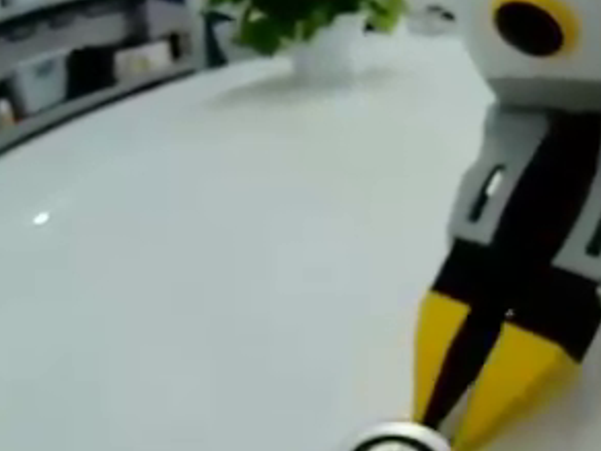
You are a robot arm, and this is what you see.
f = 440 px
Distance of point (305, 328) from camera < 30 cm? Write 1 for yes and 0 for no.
1
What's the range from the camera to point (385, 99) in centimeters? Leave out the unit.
61
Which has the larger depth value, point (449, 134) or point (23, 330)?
point (449, 134)
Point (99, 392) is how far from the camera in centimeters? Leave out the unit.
19
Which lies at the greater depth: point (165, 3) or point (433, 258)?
point (165, 3)
